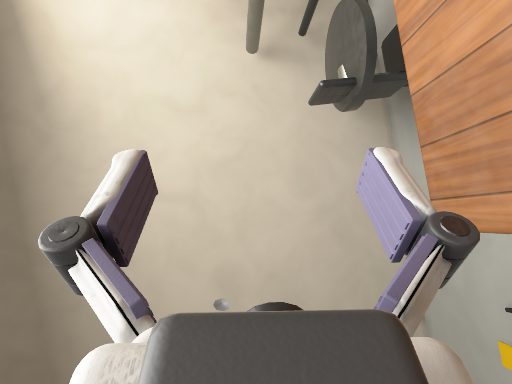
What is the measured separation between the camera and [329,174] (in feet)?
6.87

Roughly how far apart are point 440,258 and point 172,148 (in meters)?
2.07

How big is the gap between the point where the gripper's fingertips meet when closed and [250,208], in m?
1.90

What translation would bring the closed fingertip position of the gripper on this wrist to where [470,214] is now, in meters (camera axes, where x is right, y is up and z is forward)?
(0.397, -0.052, 0.408)

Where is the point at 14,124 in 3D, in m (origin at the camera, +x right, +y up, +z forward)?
(-1.631, 0.456, 1.980)

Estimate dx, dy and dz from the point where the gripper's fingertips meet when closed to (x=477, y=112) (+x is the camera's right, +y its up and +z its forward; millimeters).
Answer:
(378, 126, 365)

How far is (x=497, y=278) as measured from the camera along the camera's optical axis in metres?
1.42

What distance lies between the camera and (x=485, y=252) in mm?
1466

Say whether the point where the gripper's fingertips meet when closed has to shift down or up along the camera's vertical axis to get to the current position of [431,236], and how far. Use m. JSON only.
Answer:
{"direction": "down", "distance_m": 0.024}

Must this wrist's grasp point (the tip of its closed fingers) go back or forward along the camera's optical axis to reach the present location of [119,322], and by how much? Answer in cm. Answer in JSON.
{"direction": "back", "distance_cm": 6.0}

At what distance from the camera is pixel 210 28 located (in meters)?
2.14

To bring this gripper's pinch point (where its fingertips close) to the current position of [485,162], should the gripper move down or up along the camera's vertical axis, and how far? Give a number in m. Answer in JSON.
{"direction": "up", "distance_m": 0.040}

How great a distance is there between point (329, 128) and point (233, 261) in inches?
45.88

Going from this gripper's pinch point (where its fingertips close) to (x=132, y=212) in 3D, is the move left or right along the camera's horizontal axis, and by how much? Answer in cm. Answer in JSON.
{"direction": "left", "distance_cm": 4.8}

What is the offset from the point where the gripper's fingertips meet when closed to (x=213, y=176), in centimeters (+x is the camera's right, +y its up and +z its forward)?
(-29.6, 9.8, 190.0)

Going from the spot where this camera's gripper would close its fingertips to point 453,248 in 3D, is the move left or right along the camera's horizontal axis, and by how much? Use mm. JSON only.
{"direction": "right", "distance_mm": 59}

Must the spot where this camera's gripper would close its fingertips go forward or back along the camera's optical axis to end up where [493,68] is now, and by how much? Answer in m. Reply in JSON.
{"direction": "forward", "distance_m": 0.325}

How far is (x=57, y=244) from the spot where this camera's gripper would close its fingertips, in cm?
8.1

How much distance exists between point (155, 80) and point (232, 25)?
69.5cm

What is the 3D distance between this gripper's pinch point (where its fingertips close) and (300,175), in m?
1.97
